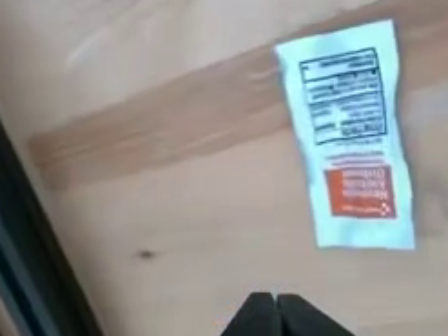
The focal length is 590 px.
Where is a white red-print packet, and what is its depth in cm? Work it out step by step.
Position in the image: (340, 66)
Opposite edges: (333, 32), (376, 248)
Span in the image = √((376 - 333)² + (248 - 32)²) = 220 px
Actual span ≈ 6.4 cm
Depth = focal length · actual span / span in the image = 590 · 6.4 / 220 = 17.2 cm
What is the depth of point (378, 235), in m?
0.174
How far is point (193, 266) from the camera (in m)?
0.205
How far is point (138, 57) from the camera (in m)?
0.184
